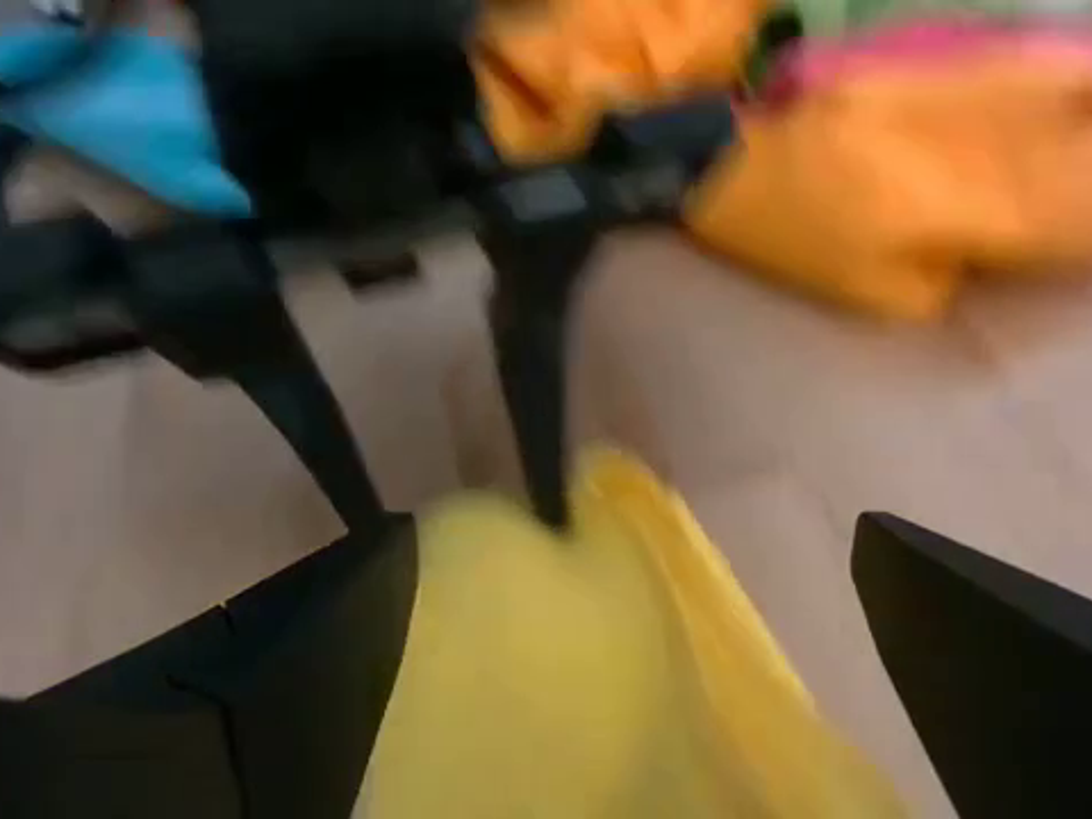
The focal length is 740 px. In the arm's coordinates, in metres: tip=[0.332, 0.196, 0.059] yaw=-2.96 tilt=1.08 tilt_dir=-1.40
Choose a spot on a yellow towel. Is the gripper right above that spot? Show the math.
Yellow towel: pixel (585, 660)
Going straight down, the gripper lands at: (623, 705)
Offset right in the image ≈ -0.008 m
Offset up in the image ≈ 0.010 m
Image right, in the arm's axes = (cos(yaw), sin(yaw)) = (cos(-2.96), sin(-2.96)) = (-0.984, -0.181)
Image up, in the arm's axes = (-sin(yaw), cos(yaw)) = (0.181, -0.984)
Move = offset right · image right + offset up · image up = -0.008 · (-0.984, -0.181) + 0.010 · (0.181, -0.984) = (0.010, -0.008) m
Target = tip + move = (0.332, 0.196) + (0.010, -0.008) = (0.342, 0.188) m
Distance to move = √(0.010² + (-0.008)²) = 0.013 m
Lined up (within 0.02 m)? 0.013 < 0.02, so yes
